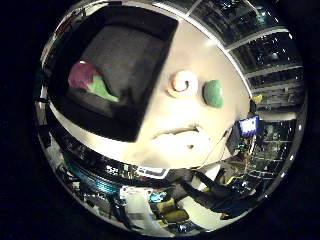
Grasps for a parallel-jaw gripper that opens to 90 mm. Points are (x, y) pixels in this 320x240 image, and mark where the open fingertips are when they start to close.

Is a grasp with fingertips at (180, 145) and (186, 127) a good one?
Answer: Yes

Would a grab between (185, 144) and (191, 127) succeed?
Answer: Yes

